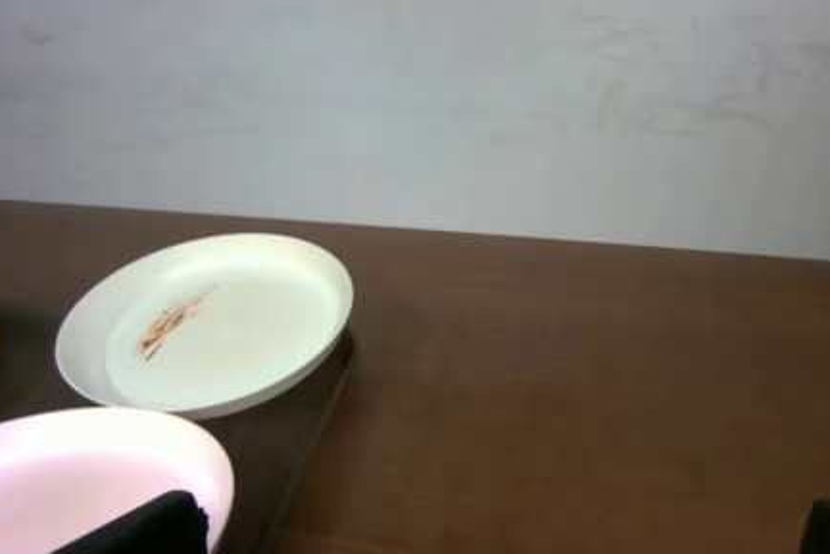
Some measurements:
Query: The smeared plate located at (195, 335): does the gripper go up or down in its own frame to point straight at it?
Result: It's down in the gripper's frame.
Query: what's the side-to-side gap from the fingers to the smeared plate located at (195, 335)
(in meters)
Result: It's 0.216m to the left.
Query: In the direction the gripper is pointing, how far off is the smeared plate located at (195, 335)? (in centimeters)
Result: About 31.2cm along the axis.
